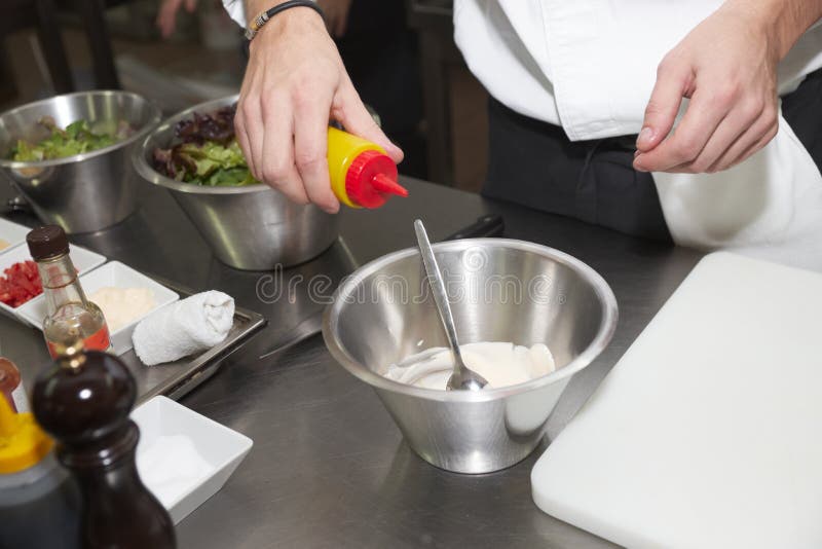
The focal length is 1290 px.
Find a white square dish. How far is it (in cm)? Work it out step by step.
Pixel: (108, 280)
Edges: (17, 310), (174, 292)
Apparent size = √((174 − 17)² + (310 − 292)²) = 158 px
Physical size ≈ 15.0 cm
Depth = focal length × physical size / apparent size = 1290 × 15.0 / 158 = 122.5 cm
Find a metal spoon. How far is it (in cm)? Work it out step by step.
Pixel: (445, 316)
Edges: (418, 219), (468, 390)
Apparent size = √((468 − 418)² + (390 − 219)²) = 178 px
Physical size ≈ 13.9 cm
Depth = focal length × physical size / apparent size = 1290 × 13.9 / 178 = 100.7 cm
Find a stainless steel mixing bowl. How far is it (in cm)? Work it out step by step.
Pixel: (481, 315)
Edges: (335, 358), (614, 321)
Apparent size = √((614 − 335)² + (358 − 321)²) = 281 px
Physical size ≈ 22.6 cm
Depth = focal length × physical size / apparent size = 1290 × 22.6 / 281 = 103.8 cm
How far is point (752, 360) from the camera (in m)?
1.07
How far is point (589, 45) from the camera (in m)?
1.20
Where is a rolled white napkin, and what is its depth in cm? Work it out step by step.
Pixel: (184, 328)
Edges: (135, 351), (233, 305)
Apparent size = √((233 − 135)² + (351 − 305)²) = 108 px
Physical size ≈ 9.3 cm
Depth = focal length × physical size / apparent size = 1290 × 9.3 / 108 = 111.1 cm
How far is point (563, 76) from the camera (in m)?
1.21
